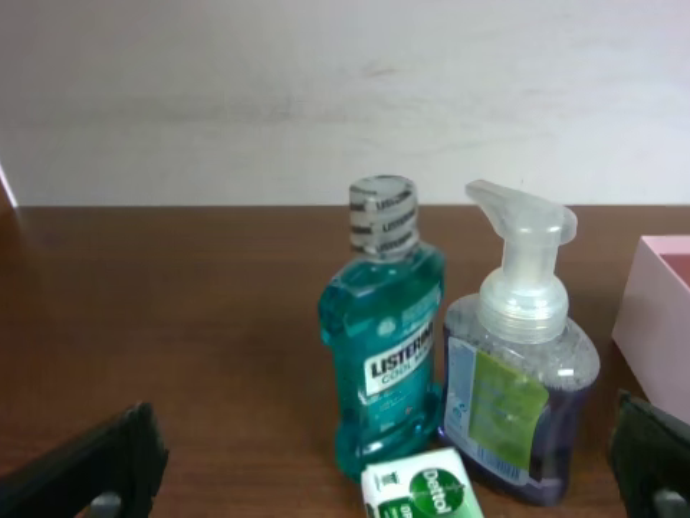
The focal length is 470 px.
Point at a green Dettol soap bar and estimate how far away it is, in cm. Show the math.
Location: (416, 487)
Opposite edges: (362, 483), (469, 483)
Size in the image = 469 − 362 = 107 px
Actual size ≈ 5.5 cm
Distance from the camera = focal length × actual size ÷ size in the image = 470 × 5.5 ÷ 107 = 24.2 cm
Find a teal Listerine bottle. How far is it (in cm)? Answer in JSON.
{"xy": [384, 292], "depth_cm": 21.5}
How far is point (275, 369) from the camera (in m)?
0.355
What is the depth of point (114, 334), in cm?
39.8
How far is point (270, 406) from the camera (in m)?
0.323
